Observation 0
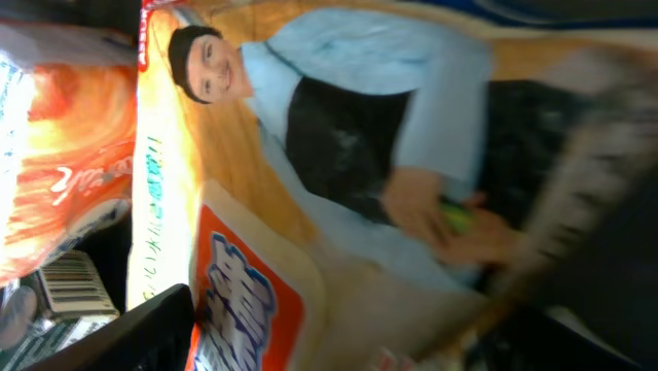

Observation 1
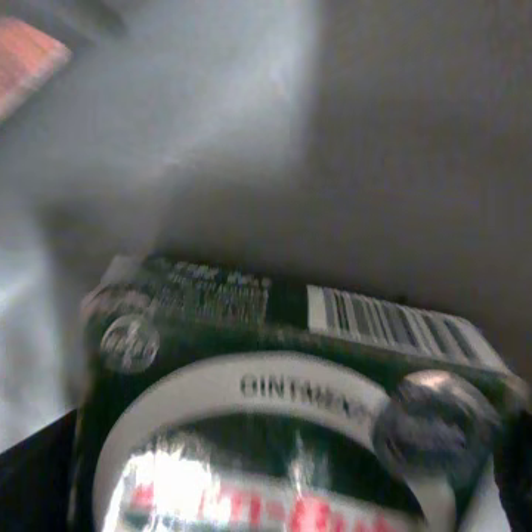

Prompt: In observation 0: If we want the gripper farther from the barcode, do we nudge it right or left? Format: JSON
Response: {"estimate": "right"}

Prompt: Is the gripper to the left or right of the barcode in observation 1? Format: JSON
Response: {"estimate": "left"}

